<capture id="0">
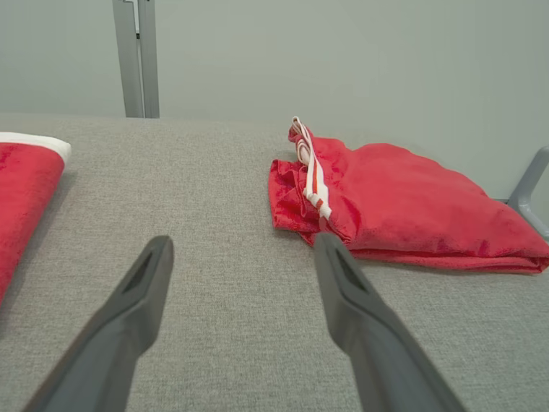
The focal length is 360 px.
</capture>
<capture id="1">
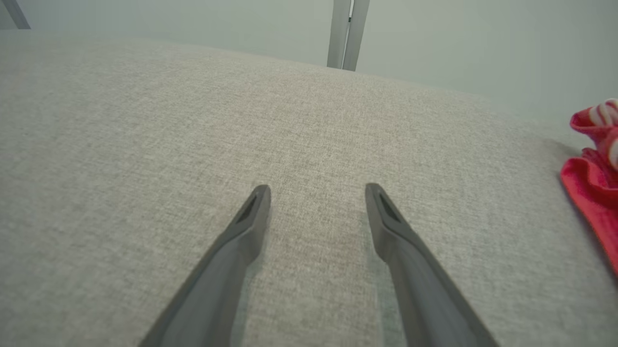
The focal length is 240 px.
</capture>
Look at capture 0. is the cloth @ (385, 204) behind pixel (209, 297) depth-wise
yes

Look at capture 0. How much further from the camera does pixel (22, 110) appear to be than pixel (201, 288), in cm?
about 46.4 cm

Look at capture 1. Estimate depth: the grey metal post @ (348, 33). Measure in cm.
about 53.4 cm

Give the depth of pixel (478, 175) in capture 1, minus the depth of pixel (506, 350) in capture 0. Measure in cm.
-9.1 cm

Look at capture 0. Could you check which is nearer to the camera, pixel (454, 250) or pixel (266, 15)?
pixel (454, 250)

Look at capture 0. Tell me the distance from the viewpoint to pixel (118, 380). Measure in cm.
about 6.3 cm

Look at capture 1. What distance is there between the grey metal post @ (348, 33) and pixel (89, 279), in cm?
about 59.9 cm

